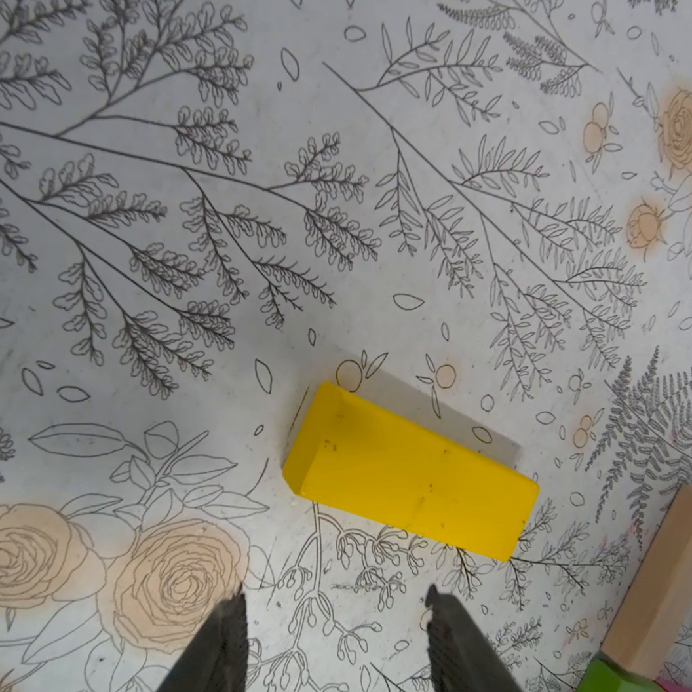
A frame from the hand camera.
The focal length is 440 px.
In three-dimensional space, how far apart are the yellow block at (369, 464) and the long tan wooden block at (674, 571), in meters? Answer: 0.185 m
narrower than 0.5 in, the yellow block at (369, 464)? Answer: no
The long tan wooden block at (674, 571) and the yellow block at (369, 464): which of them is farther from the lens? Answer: the long tan wooden block
